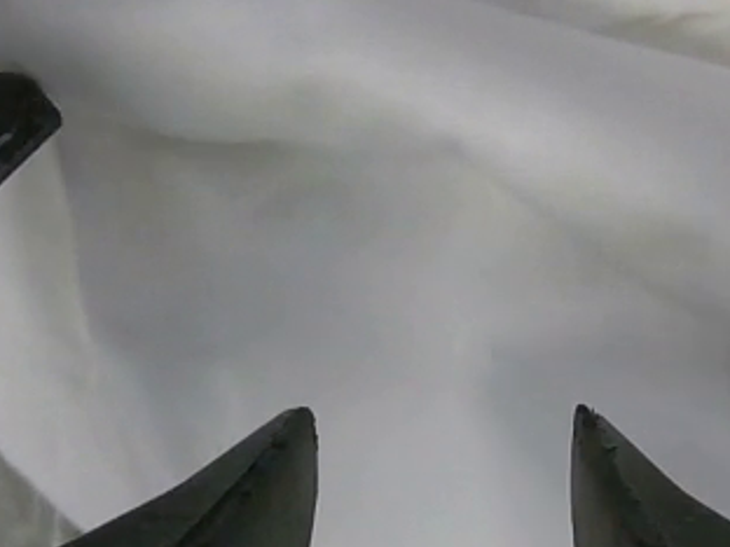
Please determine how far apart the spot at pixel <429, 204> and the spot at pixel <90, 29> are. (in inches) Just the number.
2.9
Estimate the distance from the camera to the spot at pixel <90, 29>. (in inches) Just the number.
7.2
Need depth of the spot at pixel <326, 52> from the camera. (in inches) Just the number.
6.2
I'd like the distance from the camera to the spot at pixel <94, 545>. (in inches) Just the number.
3.7
